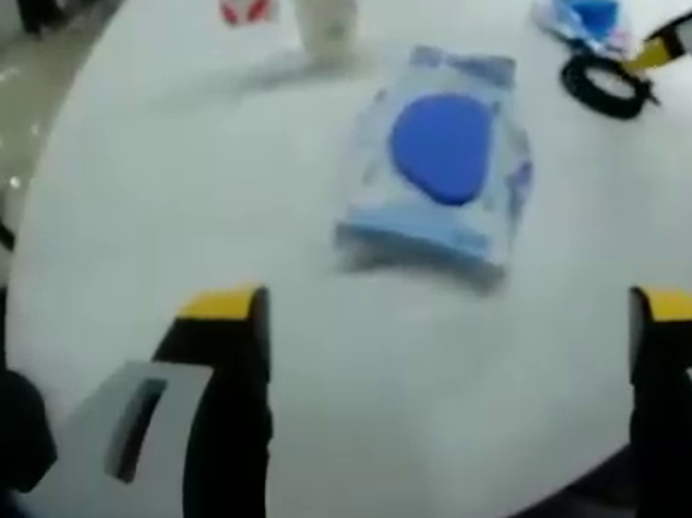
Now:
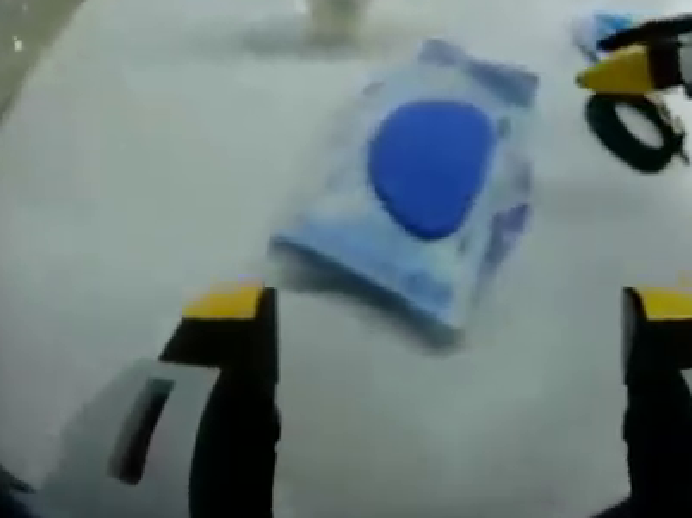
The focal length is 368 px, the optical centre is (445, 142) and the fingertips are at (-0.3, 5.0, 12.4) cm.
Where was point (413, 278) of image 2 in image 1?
[456, 233]
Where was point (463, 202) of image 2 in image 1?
[479, 171]
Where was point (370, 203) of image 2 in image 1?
[404, 186]
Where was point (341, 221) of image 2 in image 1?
[385, 204]
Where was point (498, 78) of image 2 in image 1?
[481, 68]
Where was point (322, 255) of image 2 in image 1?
[380, 231]
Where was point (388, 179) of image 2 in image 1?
[413, 165]
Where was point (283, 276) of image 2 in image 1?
[338, 261]
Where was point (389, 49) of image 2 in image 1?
[375, 63]
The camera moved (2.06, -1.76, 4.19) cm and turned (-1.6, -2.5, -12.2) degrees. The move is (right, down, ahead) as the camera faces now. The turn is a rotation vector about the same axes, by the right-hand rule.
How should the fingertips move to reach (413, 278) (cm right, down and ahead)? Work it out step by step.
Match in image 1: (456, 233)
Lens distortion: too large to triangulate
Depth ≈ 17.4 cm
Right of the camera ≈ -1.6 cm
Down from the camera ≈ 6.8 cm
Offset = (right, down, depth) - fingertips = (-1.6, 6.8, 17.4) - (-0.3, 5.0, 12.4) = (-1.3, 1.8, 5.0) cm
Between the fingers? no
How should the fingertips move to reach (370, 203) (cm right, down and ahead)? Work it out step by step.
Match in image 1: (404, 186)
Lens distortion: small
With the camera's turn undone = (404, 186) rotated by (1.6, 2.5, 12.2) degrees = (413, 168)
Disparity in x = 413 - 370 = 43 px
Pixels from centre = 413 - 445 = -32 px
Depth = (focal length · move right - pixels from centre · move ahead) / disparity = (368 · 2.06 - (-32) · 4.19) / 43 = (758.08 - (-134.08)) / 43 = 892.16 / 43 = 20.7 cm
Right of the camera = (x - centre x) · depth / focal length = (370 - 445) · 20.7 / 368 = -4.2 cm
Down from the camera = (y - centre y) · depth / focal length = (203 - 142) · 20.7 / 368 = 3.4 cm
Offset = (right, down, depth) - fingertips = (-4.2, 3.4, 20.7) - (-0.3, 5.0, 12.4) = (-3.9, -1.6, 8.3) cm
Between the fingers? no
